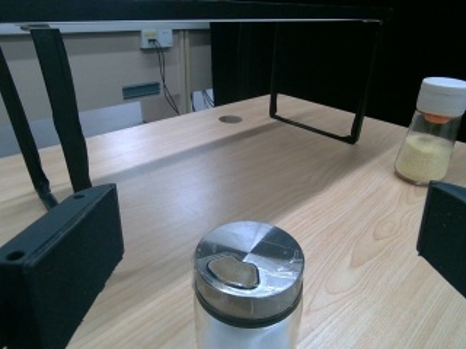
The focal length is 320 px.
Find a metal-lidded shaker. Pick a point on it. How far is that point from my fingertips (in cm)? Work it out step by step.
Where the fingertips would meet: at (263, 195), depth ~ 11.4 cm
Metal-lidded shaker: at (248, 284), depth ~ 15.2 cm
Forward = object depth - fingertip depth = 15.2 - 11.4 = 3.8 cm
Right of the fingertips ~ -0.4 cm
Down from the fingertips ~ 4.5 cm
Distance = sqrt(forward**2 + right**2 + down**2) = sqrt(3.8**2 + (-0.4)**2 + 4.5**2) = 5.9 cm
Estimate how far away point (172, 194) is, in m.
0.441
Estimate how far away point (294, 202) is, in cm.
42.5
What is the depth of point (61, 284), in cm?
6.5
